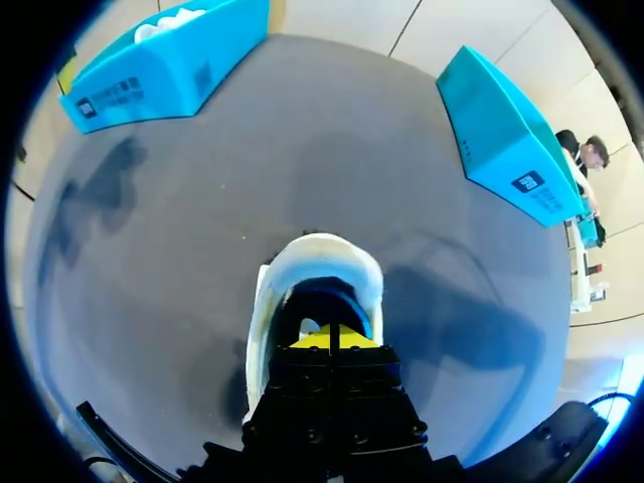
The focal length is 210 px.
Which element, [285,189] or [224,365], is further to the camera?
[285,189]

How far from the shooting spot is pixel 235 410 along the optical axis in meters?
0.142

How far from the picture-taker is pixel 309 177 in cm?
21.2

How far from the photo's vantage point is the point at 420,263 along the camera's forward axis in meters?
0.220

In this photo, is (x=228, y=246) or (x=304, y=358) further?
(x=228, y=246)

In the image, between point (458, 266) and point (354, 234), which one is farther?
point (458, 266)

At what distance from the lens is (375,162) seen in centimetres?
23.7

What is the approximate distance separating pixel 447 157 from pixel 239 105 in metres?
0.312

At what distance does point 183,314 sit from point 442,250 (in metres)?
0.287

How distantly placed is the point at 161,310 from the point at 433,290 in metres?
0.287

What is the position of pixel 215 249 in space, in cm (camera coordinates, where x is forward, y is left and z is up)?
(17.4, 11.1, -0.1)

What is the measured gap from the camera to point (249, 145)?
20.4 centimetres

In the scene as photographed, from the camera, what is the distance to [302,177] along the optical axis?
0.689 ft

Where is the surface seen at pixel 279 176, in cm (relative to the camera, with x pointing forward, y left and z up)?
(20.4, 5.8, 7.3)

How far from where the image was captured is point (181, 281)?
0.159 meters

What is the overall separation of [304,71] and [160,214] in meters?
0.299

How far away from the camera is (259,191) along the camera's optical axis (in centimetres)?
19.6
